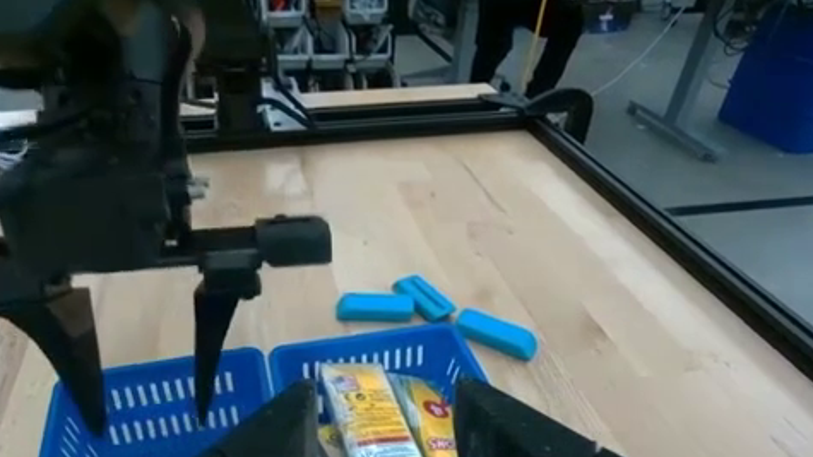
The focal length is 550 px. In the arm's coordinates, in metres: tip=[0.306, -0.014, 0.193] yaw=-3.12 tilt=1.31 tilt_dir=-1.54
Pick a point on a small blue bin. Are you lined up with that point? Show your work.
Small blue bin: at (425, 351)
Where the gripper would land, going straight down: below the image
Offset right in the image ≈ 0.044 m
Offset up in the image ≈ 0.180 m
Image right, in the arm's axes = (cos(yaw), sin(yaw)) = (cos(-3.12), sin(-3.12)) = (-1.000, -0.022)
Image up, in the arm's axes = (-sin(yaw), cos(yaw)) = (0.022, -1.000)
Move = offset right × image right + offset up × image up = 0.044 × (-1.000, -0.022) + 0.180 × (0.022, -1.000) = (-0.040, -0.181) m
Target = tip + move = (0.306, -0.014) + (-0.040, -0.181) = (0.266, -0.195) m
Distance to move = √((-0.040)² + (-0.181)²) = 0.185 m
Lined up (within 0.02 m)? 0.185 ≥ 0.02, so no
